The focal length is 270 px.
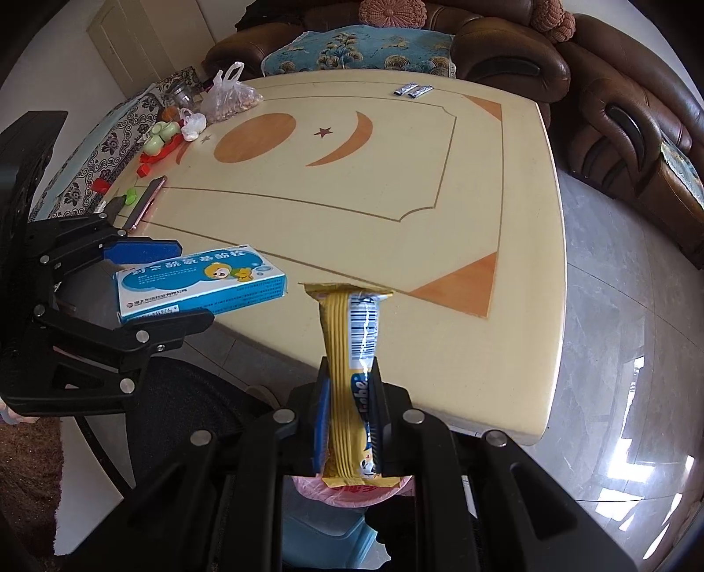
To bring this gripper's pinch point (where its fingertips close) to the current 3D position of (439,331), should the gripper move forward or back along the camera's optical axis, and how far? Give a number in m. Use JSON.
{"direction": "forward", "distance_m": 0.169}

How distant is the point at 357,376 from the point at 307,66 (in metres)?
1.401

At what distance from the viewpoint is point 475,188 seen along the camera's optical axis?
1.203 feet

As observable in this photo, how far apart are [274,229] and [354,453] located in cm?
35.6

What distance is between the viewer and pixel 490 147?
399 millimetres

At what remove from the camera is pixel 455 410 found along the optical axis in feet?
0.861

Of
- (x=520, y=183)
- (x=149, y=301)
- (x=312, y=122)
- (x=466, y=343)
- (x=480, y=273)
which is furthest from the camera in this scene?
(x=312, y=122)

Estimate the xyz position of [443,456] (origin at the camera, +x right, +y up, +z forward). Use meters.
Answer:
(0.024, -0.040, 0.057)

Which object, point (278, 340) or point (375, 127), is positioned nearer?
point (278, 340)

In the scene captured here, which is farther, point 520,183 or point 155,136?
point 155,136

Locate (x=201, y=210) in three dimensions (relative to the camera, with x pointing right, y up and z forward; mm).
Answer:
(-283, 166, 446)

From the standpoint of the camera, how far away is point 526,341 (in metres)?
0.274

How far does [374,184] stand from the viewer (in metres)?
0.395

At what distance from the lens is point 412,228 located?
0.355 metres

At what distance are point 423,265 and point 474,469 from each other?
0.291m

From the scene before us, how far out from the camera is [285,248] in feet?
1.229

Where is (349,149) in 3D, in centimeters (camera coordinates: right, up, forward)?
(0.2, 26.8, 43.9)

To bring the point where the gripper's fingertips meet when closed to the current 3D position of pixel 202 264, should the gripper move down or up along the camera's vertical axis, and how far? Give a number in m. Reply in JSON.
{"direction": "up", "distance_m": 0.058}

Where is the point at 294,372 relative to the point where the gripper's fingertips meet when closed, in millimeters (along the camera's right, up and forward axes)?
(-166, -192, 655)

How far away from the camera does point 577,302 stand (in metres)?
0.699

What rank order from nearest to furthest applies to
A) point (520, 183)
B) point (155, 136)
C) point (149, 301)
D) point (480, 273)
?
1. point (149, 301)
2. point (480, 273)
3. point (520, 183)
4. point (155, 136)

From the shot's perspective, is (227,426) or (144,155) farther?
(144,155)

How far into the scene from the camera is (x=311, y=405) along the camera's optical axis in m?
0.082

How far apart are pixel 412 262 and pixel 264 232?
22.6 cm

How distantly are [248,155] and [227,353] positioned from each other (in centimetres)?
63.9

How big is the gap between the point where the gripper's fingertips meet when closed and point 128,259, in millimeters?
164

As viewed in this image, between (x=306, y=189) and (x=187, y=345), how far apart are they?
2.624 ft
